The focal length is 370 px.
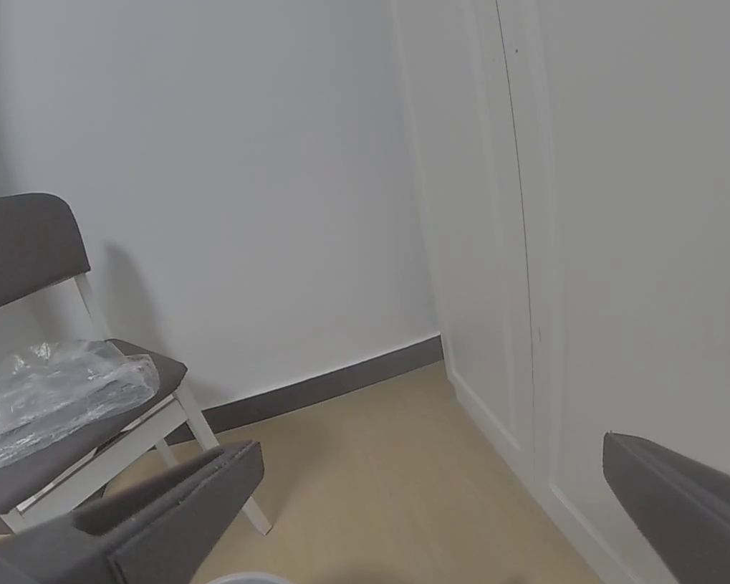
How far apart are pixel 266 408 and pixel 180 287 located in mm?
435

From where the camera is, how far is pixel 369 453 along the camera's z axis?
2.981 feet

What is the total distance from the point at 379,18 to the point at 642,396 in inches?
38.44

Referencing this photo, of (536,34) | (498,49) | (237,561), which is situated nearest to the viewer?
(536,34)

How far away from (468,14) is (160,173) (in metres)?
0.785

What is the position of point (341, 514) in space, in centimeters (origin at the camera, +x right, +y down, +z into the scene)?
(-6.4, 48.6, 75.7)

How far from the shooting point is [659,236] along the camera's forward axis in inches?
9.05

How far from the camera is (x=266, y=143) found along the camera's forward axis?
866mm

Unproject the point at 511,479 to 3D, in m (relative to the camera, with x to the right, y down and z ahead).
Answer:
(0.305, 0.415, 0.723)

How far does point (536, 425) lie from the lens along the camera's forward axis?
1.742 ft

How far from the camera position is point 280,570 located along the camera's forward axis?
0.656m

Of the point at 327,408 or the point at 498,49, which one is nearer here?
the point at 498,49

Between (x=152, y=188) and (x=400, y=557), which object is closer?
(x=400, y=557)

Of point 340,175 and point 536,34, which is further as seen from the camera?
point 340,175

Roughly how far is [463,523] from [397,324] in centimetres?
58.9

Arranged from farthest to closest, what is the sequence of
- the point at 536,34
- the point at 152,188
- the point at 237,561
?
the point at 152,188
the point at 237,561
the point at 536,34

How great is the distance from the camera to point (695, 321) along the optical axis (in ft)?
0.705

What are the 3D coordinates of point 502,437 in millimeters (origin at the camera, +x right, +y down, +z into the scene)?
(271, 302, 697)

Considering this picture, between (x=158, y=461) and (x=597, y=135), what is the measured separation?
1.280m

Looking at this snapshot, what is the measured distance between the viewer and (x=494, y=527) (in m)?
0.632

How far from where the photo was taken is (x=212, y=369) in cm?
103.3

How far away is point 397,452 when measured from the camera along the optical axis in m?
0.886

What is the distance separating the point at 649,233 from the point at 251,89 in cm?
88.4
